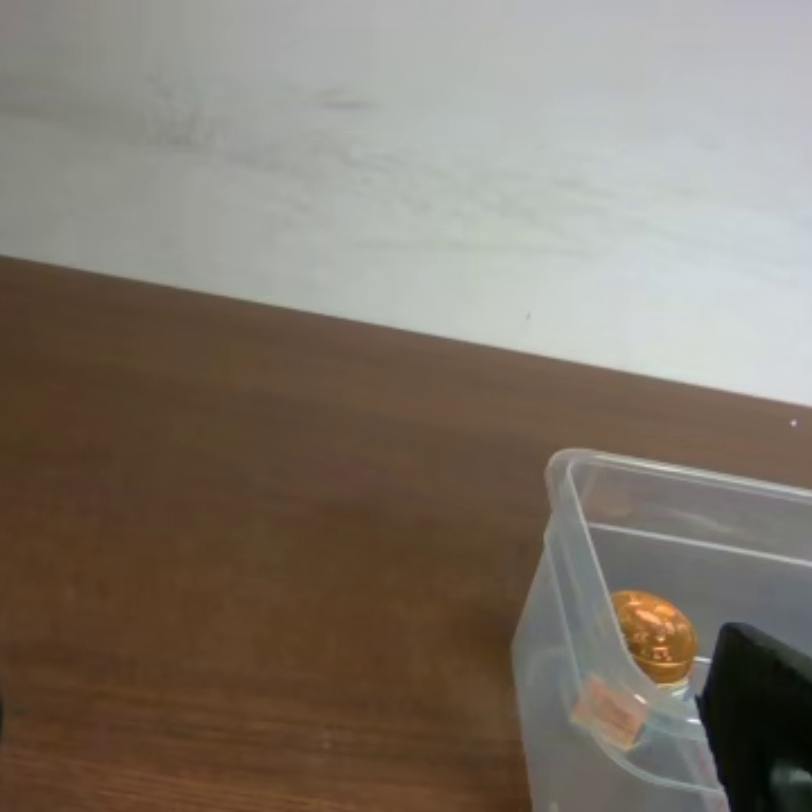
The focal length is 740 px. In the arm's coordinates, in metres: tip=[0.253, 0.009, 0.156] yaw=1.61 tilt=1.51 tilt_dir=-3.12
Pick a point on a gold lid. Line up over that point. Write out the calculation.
Gold lid: at (659, 632)
Where the gripper would land: below the image
Error right in the image: about 0.143 m
Error up in the image: about 0.140 m
Image right, in the arm's axes = (cos(yaw), sin(yaw)) = (cos(1.61), sin(1.61)) = (-0.039, 0.999)
Image up, in the arm's axes = (-sin(yaw), cos(yaw)) = (-0.999, -0.039)
Move = error right * image right + error up * image up = 0.143 * (-0.039, 0.999) + 0.140 * (-0.999, -0.039) = (-0.145, 0.137) m
New position = tip + move = (0.253, 0.009) + (-0.145, 0.137) = (0.108, 0.146) m
Length of the move = sqrt((-0.145)^2 + 0.137^2) = 0.199 m
Lined up before moving (within 0.02 m)? 0.199 >= 0.02, so no
